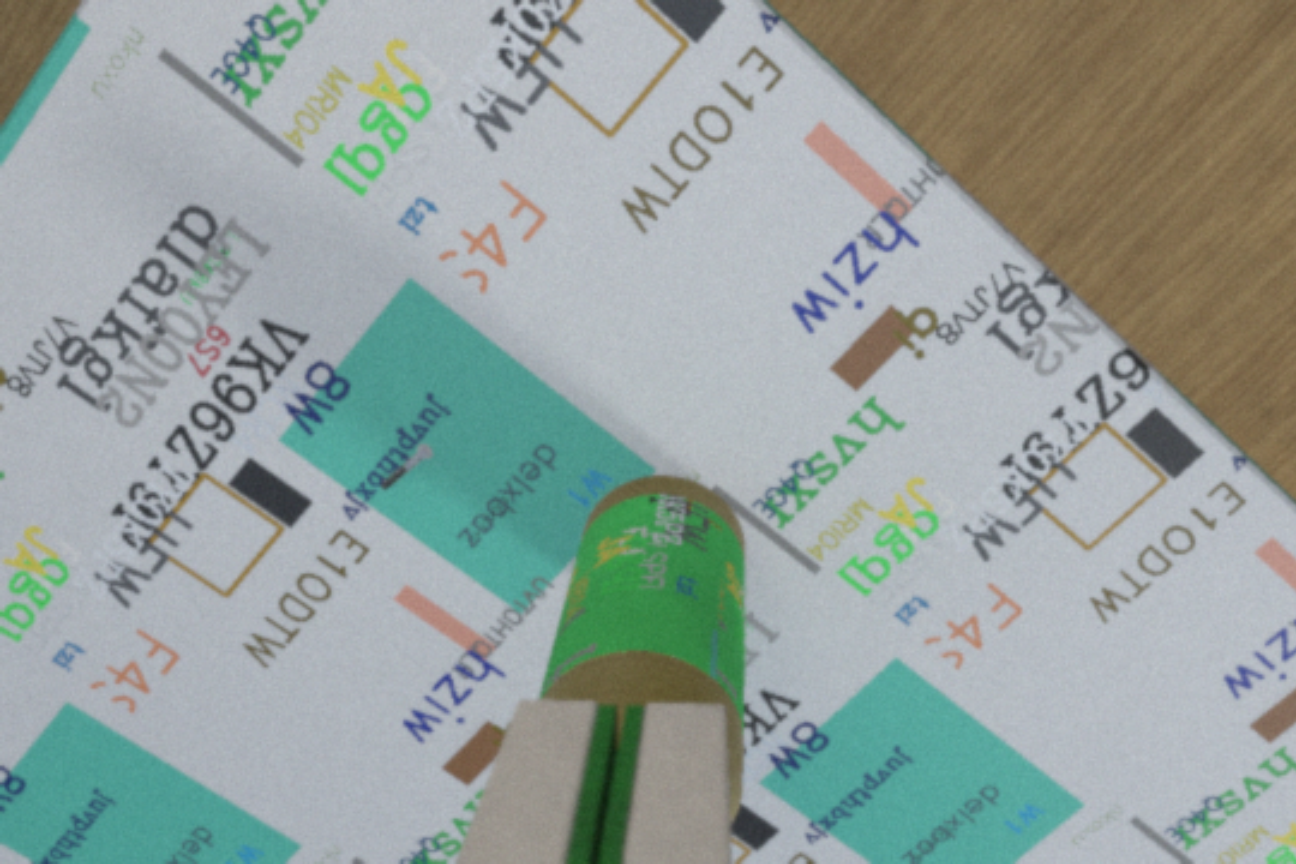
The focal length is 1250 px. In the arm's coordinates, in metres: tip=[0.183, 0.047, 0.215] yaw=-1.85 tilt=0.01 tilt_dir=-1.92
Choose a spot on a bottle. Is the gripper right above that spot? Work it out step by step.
Bottle: pixel (656, 608)
Where the gripper would land: (715, 159)
Gap right in the picture ≈ -0.012 m
Gap up in the picture ≈ -0.107 m
Picture right, in the arm's axes = (cos(yaw), sin(yaw)) = (cos(-1.85), sin(-1.85)) = (-0.276, -0.961)
Picture up, in the arm's axes = (-sin(yaw), cos(yaw)) = (0.961, -0.276)
Move = gap right × picture right + gap up × picture up = -0.012 × (-0.276, -0.961) + (-0.107) × (0.961, -0.276) = (-0.100, 0.041) m
Target = tip + move = (0.183, 0.047) + (-0.100, 0.041) = (0.083, 0.088) m
Length of the move = √((-0.100)² + 0.041²) = 0.108 m
Lined up (within 0.02 m)? 0.108 ≥ 0.02, so no
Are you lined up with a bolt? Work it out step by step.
Bolt: pixel (406, 466)
Where the gripper would land: (715, 159)
Gap right in the picture ≈ -0.101 m
Gap up in the picture ≈ -0.104 m
Picture right, in the arm's axes = (cos(yaw), sin(yaw)) = (cos(-1.85), sin(-1.85)) = (-0.276, -0.961)
Picture up, in the arm's axes = (-sin(yaw), cos(yaw)) = (0.961, -0.276)
Move = gap right × picture right + gap up × picture up = -0.101 × (-0.276, -0.961) + (-0.104) × (0.961, -0.276) = (-0.072, 0.126) m
Target = tip + move = (0.183, 0.047) + (-0.072, 0.126) = (0.111, 0.173) m
Length of the move = √((-0.072)² + 0.126²) = 0.145 m
Lined up (within 0.02 m)? 0.145 ≥ 0.02, so no
